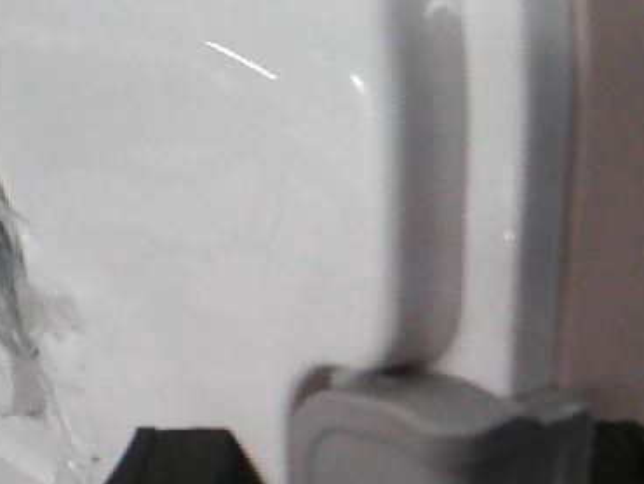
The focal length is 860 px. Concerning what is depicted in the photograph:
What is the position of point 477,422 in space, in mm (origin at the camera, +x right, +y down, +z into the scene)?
(15, 17, 82)

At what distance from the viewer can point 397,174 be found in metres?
0.084

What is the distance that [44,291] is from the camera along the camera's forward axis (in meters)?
0.145

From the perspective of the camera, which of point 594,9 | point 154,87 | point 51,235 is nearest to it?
point 594,9

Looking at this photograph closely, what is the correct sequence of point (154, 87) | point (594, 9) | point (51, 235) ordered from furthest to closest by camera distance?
1. point (51, 235)
2. point (154, 87)
3. point (594, 9)

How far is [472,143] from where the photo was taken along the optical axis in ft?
0.274

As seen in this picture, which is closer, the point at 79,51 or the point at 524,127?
the point at 524,127

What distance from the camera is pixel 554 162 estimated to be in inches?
3.22

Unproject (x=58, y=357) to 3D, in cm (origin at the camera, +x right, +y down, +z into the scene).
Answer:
(-4.5, 2.0, 15.0)

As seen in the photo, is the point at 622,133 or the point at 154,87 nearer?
the point at 622,133

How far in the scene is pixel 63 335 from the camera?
14.6cm

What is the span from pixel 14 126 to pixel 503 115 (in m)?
0.082

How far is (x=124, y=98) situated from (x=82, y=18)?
0.039 feet

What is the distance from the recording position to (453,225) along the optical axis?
8.7 cm

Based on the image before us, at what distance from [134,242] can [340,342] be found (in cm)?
3.7

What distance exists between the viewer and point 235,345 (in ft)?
0.369

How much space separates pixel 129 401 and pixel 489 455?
0.227 ft

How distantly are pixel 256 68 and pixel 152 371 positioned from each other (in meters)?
0.052

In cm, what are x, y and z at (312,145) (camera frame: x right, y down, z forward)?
(-0.1, -1.0, 9.0)

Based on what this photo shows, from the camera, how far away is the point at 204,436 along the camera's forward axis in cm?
10.7

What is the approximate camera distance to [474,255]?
8.7 centimetres
